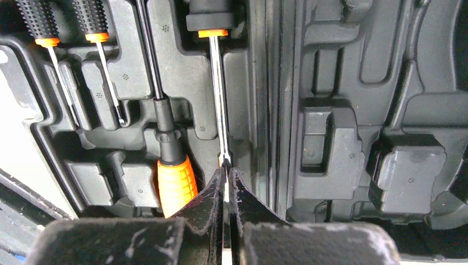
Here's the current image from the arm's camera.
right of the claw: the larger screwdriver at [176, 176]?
No
